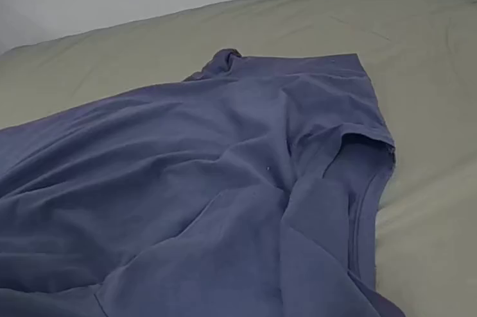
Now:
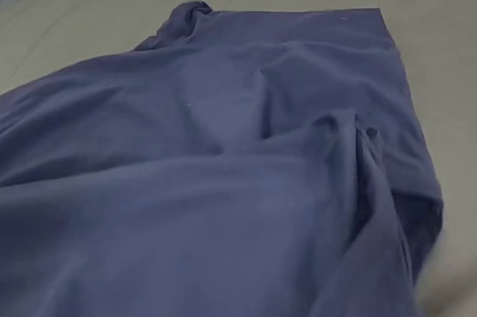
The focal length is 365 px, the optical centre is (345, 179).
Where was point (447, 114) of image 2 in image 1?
[401, 111]
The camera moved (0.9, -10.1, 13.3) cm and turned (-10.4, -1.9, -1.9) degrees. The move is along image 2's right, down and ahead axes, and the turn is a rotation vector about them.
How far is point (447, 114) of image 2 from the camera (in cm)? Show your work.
In image 1: (401, 111)
Lens distortion: small
Corrected for the turn = (401, 111) rotated by (10.4, 1.9, 1.9) degrees = (420, 41)
Disparity in y = 41 − 114 = -73 px
Pixels from centre = 41 − 179 = -138 px
Depth = (focal length × move down − pixels from centre × move ahead) ÷ disparity = (365 × (-10.1) − (-138) × 13.3) ÷ (-73) = (-3686.5 − (-1835.4)) ÷ (-73) = -1851.1 ÷ (-73) = 25.4 cm
